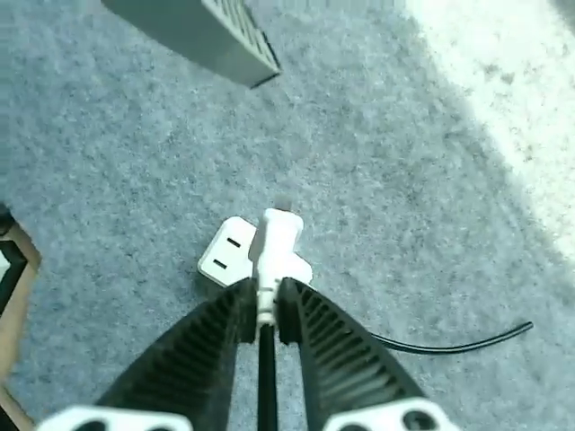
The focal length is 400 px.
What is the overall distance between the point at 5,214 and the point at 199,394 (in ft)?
0.552

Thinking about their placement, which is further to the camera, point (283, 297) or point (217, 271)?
point (217, 271)

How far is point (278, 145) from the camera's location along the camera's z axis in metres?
0.209

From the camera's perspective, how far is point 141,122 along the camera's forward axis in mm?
203

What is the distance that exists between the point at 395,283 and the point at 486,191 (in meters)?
0.069

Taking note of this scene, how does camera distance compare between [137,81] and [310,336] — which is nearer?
[310,336]

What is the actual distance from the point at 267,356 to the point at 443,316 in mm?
135

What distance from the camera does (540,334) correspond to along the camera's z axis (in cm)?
21.8

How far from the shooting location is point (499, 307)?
216mm

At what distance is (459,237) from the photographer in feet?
0.705

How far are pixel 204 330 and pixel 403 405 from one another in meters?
0.049

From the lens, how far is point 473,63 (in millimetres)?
219

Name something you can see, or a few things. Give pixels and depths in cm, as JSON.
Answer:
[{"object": "outlet socket", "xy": [225, 256], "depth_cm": 18.9}]

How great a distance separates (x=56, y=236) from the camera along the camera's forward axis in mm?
197

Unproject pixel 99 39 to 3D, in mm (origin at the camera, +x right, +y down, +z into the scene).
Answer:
(-99, -88, 202)

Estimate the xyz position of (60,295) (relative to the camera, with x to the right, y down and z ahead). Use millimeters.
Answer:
(-115, 39, 197)

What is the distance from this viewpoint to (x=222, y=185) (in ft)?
0.675

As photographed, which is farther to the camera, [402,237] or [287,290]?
[402,237]
